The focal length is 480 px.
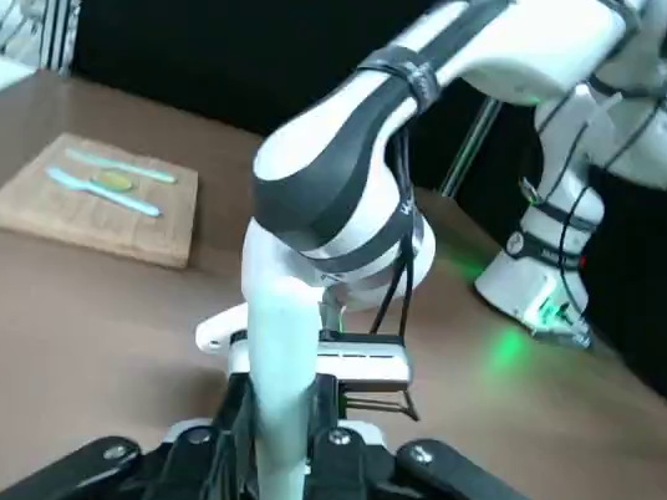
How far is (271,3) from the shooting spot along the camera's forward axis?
1.138 meters

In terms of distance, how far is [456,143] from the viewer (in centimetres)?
143.8

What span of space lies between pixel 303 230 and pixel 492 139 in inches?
47.44

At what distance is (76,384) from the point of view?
391 millimetres

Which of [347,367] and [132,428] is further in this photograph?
[132,428]

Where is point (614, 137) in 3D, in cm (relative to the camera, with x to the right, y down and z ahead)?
(39.6, -15.9, 69.5)

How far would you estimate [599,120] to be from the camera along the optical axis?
69.3 centimetres

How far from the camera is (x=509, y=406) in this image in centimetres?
61.0

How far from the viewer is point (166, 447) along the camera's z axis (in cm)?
10.9

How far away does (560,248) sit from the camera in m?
0.779

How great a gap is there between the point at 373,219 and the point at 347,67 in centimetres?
100.6

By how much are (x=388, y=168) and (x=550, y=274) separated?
56.7 cm

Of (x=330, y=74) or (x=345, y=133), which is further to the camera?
(x=330, y=74)

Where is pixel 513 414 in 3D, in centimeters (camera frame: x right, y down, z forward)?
(21.8, 20.0, 59.7)

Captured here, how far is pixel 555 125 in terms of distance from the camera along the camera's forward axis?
0.756 m

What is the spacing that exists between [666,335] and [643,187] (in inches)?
9.75

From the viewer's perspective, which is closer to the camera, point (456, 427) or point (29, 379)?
point (29, 379)

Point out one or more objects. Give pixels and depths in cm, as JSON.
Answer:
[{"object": "pale handle", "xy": [283, 409], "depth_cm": 14.5}]
